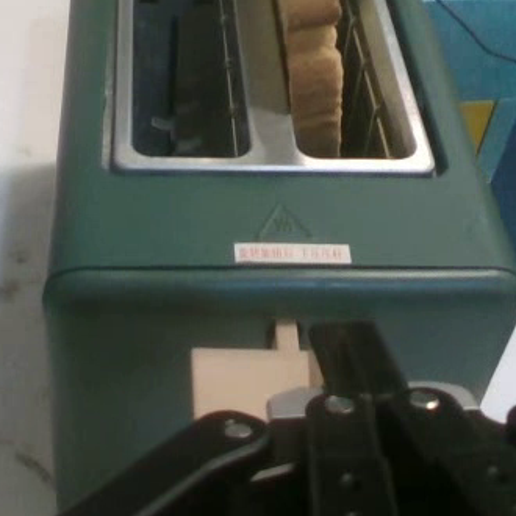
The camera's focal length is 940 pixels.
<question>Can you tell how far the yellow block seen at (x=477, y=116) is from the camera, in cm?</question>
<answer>about 119.2 cm</answer>
